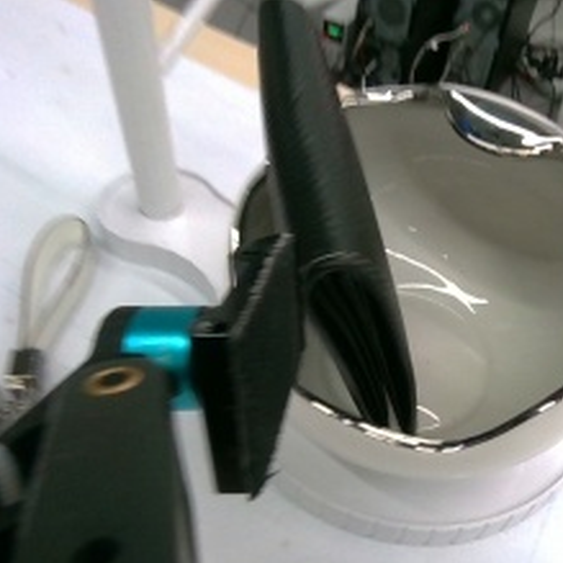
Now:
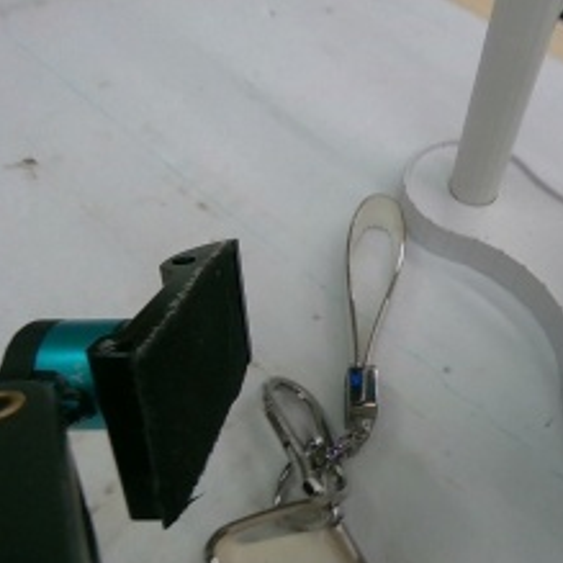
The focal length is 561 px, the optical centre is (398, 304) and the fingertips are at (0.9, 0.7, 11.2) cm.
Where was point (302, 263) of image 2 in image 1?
[1, 279]
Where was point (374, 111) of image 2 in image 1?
[91, 150]
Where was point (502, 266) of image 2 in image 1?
[178, 264]
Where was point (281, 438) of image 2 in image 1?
out of view
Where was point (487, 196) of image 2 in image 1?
[165, 210]
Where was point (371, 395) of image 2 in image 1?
[27, 370]
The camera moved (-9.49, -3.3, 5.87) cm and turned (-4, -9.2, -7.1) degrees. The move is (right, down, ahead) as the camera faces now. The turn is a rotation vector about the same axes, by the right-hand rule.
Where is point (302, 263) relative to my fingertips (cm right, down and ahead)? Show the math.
In image 1: (1, 279)
Lens distortion: small
With the camera's turn undone = (1, 279) rotated by (4, 9.2, 7.1) degrees = (128, 204)
Parallax in x = 128 - 302 = -174 px
Pixels from centre = 128 - 398 = -270 px
Depth = (focal length * move right - pixels from centre * move ahead) / parallax = (561 * (-9.49) - (-270) * 5.87) / (-174) = (-5323.89 - (-1584.9)) / (-174) = -3738.99 / (-174) = 21.5 cm
Right of the camera = (x - centre x) * depth / focal length = (302 - 398) * 21.5 / 561 = -3.7 cm
Down from the camera = (y - centre y) * depth / focal length = (263 - 304) * 21.5 / 561 = -1.6 cm
From the fingertips = (right, down, depth) - fingertips = (-3.7, -1.6, 21.5) - (0.9, 0.7, 11.2) = (-4.6, -2.3, 10.3) cm
Between the fingers? no
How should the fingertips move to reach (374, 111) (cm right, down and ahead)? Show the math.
In image 1: (91, 150)
Lens distortion: small
With the camera's turn undone = (91, 150) rotated by (4, 9.2, 7.1) degrees = (216, 89)
Parallax in x = 216 - 374 = -158 px
Pixels from centre = 216 - 398 = -182 px
Depth = (focal length * move right - pixels from centre * move ahead) / parallax = (561 * (-9.49) - (-182) * 5.87) / (-158) = (-5323.89 - (-1068.34)) / (-158) = -4255.55 / (-158) = 26.9 cm
Right of the camera = (x - centre x) * depth / focal length = (374 - 398) * 26.9 / 561 = -1.2 cm
Down from the camera = (y - centre y) * depth / focal length = (111 - 304) * 26.9 / 561 = -9.3 cm
From the fingertips = (right, down, depth) - fingertips = (-1.2, -9.3, 26.9) - (0.9, 0.7, 11.2) = (-2.1, -10.0, 15.7) cm
Between the fingers? no
